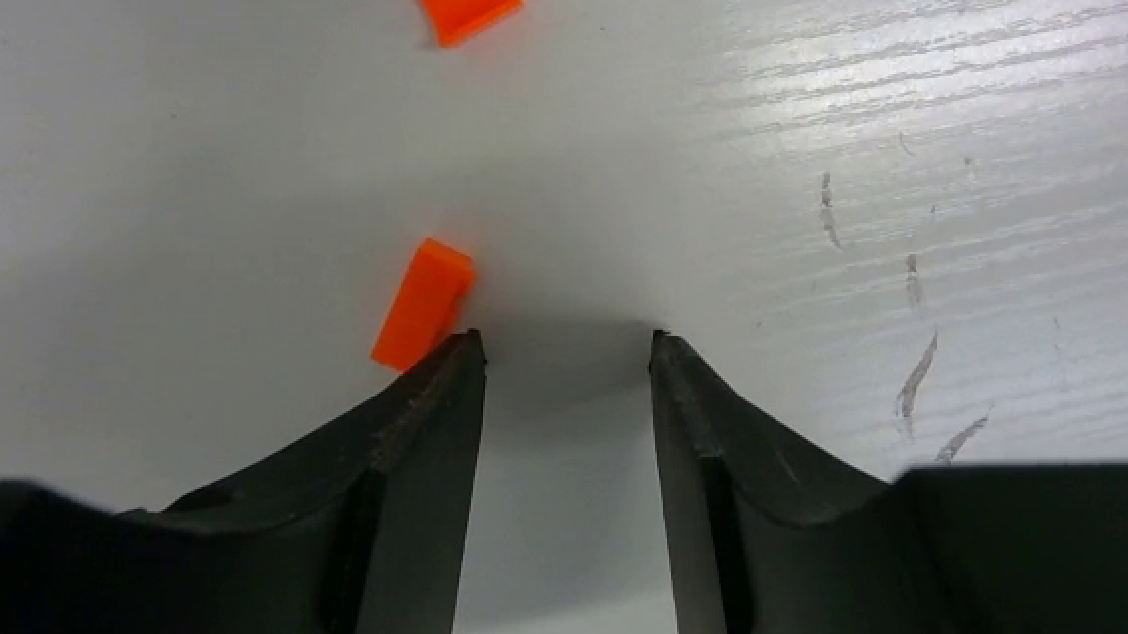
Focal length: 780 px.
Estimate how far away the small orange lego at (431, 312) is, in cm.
14.2
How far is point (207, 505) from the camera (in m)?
0.07
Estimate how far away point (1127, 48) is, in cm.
13.7
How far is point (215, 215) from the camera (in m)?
0.14
